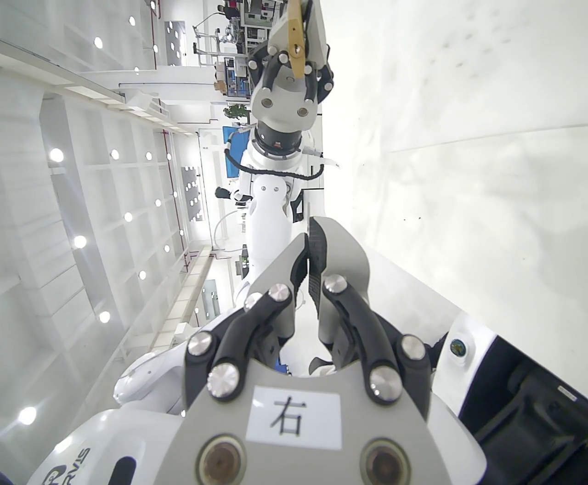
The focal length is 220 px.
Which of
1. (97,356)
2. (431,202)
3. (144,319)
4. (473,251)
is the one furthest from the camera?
(144,319)

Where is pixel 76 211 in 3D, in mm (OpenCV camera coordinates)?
(-3769, -398, 3556)

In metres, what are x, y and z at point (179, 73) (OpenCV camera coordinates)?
(-2.536, -3.539, 4.621)

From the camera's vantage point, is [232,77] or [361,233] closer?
[361,233]

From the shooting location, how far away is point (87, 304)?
3647 millimetres

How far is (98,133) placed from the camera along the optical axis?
4035mm

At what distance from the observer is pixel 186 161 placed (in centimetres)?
641.7

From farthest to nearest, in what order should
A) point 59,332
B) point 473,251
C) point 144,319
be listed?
1. point 144,319
2. point 59,332
3. point 473,251

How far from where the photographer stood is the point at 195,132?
20.514ft

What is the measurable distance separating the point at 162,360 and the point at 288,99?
56.0 cm

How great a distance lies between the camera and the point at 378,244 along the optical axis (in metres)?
0.413

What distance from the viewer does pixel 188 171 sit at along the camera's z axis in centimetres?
648.1

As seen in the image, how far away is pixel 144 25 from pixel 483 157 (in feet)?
25.772

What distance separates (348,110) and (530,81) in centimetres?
34.5

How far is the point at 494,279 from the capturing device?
8.16 inches

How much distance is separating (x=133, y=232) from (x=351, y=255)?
6091 mm

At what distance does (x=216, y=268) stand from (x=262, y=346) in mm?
6965

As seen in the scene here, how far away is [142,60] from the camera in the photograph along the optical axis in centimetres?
495.0

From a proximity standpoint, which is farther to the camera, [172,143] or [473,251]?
[172,143]

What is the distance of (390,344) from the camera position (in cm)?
7.4

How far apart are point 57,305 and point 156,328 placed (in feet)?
8.150

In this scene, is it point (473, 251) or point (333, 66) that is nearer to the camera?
point (473, 251)

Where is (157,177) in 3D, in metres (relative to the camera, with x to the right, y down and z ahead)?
(-3.782, -1.565, 5.912)
